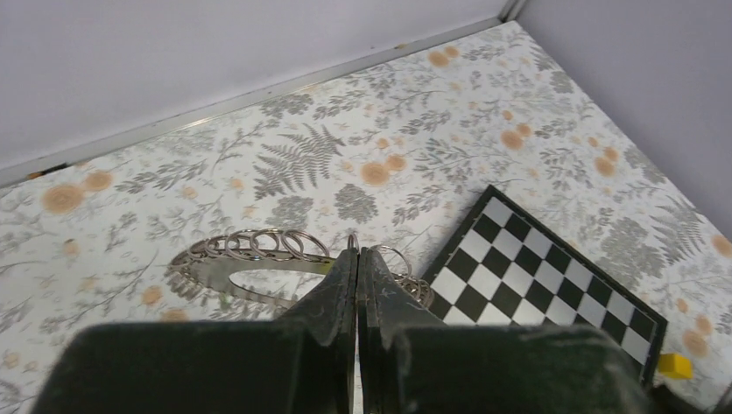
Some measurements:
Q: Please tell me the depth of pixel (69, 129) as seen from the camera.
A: ~0.461 m.
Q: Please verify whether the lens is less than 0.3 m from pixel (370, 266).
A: Yes.
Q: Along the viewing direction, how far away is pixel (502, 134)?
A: ~0.644 m.
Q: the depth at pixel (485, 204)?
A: ~0.545 m.
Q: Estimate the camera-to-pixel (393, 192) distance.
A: ~0.544 m.
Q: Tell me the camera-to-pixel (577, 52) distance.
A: ~0.753 m.
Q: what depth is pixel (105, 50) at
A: ~0.404 m.
